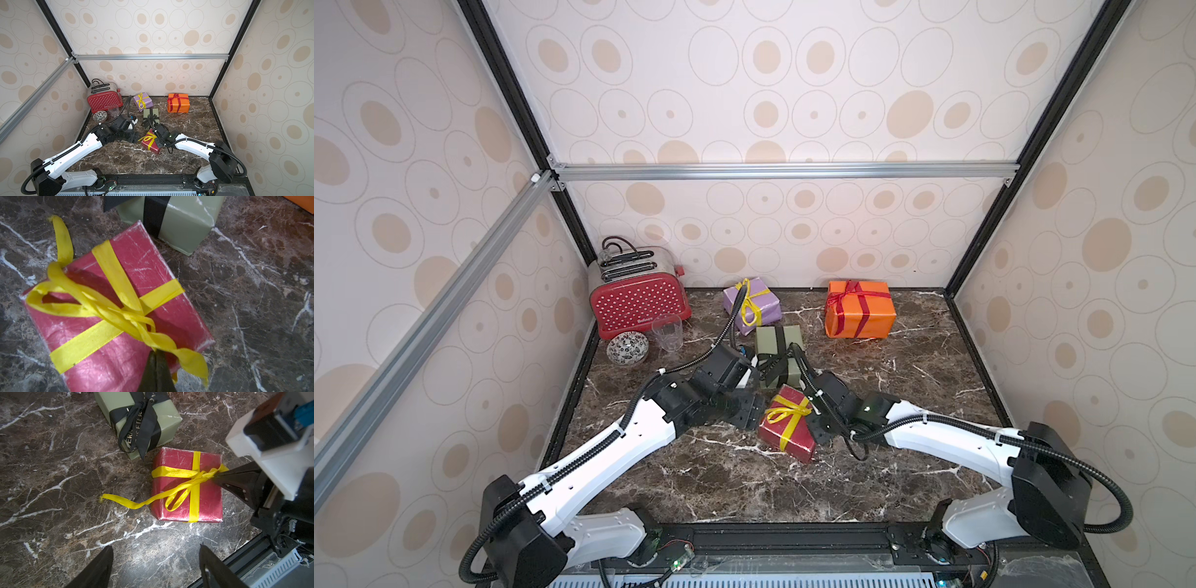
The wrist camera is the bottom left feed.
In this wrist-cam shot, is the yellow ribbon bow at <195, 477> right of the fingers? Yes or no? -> yes
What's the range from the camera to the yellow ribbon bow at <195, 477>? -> 20.7 cm
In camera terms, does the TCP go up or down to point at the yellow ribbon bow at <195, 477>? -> up
